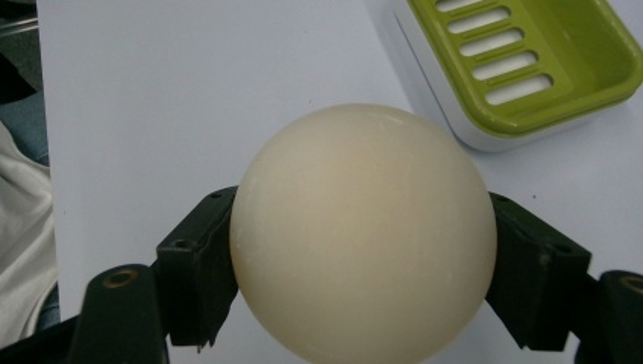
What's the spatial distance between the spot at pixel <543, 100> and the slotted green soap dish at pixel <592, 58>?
32 millimeters
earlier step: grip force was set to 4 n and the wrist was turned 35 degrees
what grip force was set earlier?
the grip force was set to 4 n.
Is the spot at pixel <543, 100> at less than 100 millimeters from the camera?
nope
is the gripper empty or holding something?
holding something
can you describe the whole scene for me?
a large, smooth, off-white ball sits between two black gripper fingers above a plain white surface. at the top right there's part of a green tray with slots, set in a white base. along the left edge you can see some pale cloth and a bit of blue fabric past the edge of the surface.
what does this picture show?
a black gripper has a smooth cream-coloured ball between its fingers over a white surface, with a slotted green and white dish nearby.
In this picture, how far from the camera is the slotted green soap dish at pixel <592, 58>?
180 millimeters
